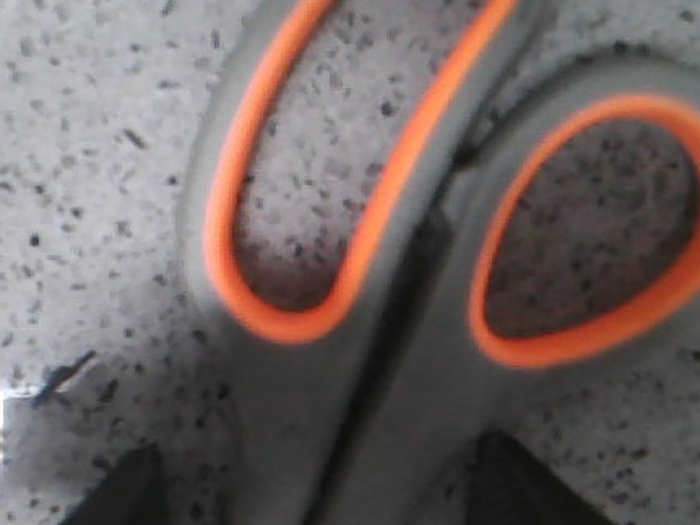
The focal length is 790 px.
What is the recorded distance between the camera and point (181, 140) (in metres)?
0.121

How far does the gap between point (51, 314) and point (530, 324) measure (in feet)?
0.245

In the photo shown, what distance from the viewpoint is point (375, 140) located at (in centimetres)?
12.2

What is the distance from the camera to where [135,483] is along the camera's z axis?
98 millimetres

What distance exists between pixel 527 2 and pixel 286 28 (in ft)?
0.107

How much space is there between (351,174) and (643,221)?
4.5 cm

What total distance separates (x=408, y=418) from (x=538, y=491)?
26 mm

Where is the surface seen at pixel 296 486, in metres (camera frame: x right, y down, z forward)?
(-0.008, 0.033, 0.117)

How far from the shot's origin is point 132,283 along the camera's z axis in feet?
0.402

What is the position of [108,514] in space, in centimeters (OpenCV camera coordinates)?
(-2.8, 2.9, 9.0)

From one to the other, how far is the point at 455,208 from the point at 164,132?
45 mm

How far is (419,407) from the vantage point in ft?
0.381

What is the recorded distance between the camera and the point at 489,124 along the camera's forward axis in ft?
0.391

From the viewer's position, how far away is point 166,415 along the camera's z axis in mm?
125

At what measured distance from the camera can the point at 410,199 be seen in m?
0.112

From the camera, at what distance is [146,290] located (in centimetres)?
12.3

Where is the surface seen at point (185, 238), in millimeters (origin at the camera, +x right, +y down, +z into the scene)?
(-24, -4, 114)

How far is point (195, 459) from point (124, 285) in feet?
0.098
